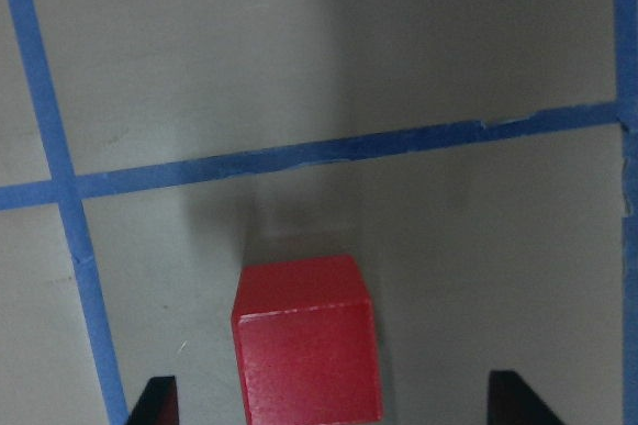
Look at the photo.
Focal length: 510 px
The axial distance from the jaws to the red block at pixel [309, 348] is 19 millimetres.
